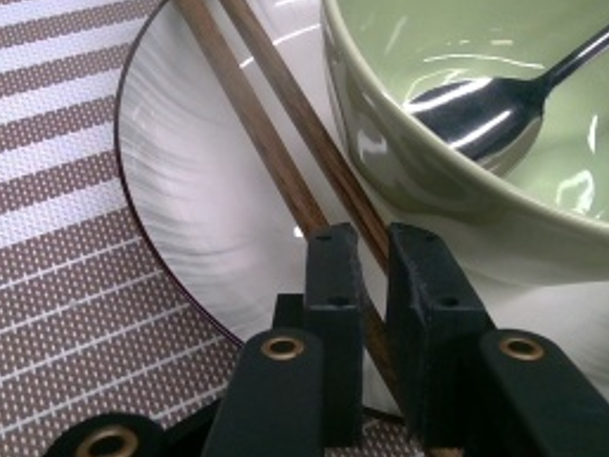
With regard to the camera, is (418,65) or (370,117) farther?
(418,65)

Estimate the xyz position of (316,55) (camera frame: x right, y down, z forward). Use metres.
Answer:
(0.004, -0.062, 0.185)

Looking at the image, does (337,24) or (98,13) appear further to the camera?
(98,13)

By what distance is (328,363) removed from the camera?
77mm

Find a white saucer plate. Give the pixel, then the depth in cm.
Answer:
(209, 192), 15.2 cm

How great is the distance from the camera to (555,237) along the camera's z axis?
90 mm

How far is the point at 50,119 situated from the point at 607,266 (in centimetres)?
16.8

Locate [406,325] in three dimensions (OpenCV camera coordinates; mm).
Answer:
(17, 16, 84)

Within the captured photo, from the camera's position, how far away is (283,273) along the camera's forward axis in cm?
14.6

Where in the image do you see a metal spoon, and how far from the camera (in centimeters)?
[479, 107], 14.4 centimeters

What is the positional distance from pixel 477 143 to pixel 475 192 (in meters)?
0.055

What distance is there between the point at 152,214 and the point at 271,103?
0.199 ft

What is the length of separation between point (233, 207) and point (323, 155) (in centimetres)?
4.7

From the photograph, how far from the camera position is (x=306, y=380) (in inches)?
2.56

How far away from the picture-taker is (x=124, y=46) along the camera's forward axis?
0.192 meters

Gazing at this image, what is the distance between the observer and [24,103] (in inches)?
6.94

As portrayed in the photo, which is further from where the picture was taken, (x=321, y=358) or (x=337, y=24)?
(x=337, y=24)

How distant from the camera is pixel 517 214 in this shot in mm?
88

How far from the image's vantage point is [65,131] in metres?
0.172
